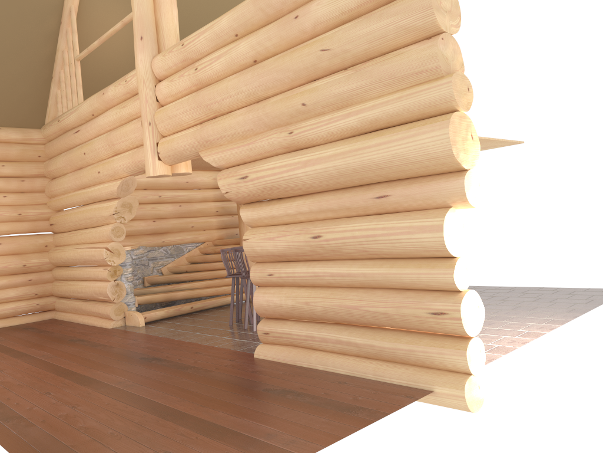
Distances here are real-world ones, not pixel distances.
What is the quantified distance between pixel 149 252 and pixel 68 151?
2.76m

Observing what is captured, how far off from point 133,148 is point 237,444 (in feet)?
21.3

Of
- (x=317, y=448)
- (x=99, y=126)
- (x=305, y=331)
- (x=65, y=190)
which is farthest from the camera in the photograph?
(x=65, y=190)

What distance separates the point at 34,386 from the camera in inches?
241

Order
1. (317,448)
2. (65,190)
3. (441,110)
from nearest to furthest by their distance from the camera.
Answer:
(317,448) < (441,110) < (65,190)

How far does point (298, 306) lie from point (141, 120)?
4489mm

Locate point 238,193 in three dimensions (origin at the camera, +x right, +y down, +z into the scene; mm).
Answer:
(-805, -419, 6701)

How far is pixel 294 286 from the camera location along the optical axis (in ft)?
20.4

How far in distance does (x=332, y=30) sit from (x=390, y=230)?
7.29 ft

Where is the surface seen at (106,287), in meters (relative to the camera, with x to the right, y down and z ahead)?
(-3.66, 1.15, 9.83)

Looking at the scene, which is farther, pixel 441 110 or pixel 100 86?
pixel 100 86

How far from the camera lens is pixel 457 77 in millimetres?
4583

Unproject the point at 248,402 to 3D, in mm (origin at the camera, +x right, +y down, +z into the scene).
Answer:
(-490, 1633, 4850)

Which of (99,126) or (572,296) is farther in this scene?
(99,126)

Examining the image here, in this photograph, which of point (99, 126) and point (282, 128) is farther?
point (99, 126)

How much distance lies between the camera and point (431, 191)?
15.7 ft

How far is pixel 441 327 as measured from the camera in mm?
4690

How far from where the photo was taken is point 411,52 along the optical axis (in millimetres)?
4759

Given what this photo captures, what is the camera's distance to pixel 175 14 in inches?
340

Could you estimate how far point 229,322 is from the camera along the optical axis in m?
9.02

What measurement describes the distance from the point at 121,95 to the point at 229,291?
15.8 feet

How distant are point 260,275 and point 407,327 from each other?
2.19 metres

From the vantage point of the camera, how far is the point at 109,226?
32.6 feet
